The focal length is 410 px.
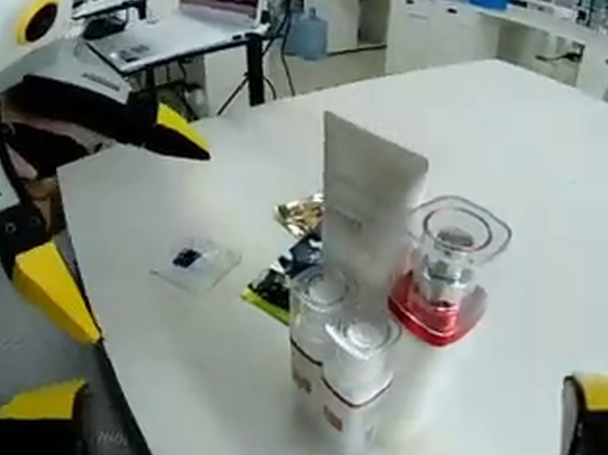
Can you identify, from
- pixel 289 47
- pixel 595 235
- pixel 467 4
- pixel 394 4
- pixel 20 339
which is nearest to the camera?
pixel 20 339

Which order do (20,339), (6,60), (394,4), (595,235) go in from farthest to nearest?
(394,4)
(595,235)
(20,339)
(6,60)

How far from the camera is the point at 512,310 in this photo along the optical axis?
317mm

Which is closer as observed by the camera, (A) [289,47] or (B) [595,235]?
(B) [595,235]

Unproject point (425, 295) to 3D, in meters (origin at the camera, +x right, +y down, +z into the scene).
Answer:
(0.049, 0.028, 0.161)

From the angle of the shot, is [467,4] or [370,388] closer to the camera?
[370,388]

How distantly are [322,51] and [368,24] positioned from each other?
625 millimetres

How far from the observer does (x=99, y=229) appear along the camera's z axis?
412 mm

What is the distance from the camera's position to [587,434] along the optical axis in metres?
0.067

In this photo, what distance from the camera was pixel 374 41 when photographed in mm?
3611

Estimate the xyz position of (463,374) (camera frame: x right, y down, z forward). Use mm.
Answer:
(116, 111, 272)

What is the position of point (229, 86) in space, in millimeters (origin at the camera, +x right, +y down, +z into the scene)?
(-420, -775, 2135)

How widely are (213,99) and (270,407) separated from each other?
2073 millimetres

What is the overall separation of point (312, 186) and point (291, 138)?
136mm

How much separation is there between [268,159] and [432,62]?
8.589 ft

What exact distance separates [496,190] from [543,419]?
0.310 metres

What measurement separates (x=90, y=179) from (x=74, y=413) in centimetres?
49.1

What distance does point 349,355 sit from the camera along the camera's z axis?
16.5 centimetres

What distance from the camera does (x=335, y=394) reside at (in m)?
0.183

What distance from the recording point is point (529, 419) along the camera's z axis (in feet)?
0.769

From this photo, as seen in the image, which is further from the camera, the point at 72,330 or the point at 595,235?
the point at 595,235

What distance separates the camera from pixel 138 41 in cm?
61.3

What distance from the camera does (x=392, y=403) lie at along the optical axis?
0.200 metres
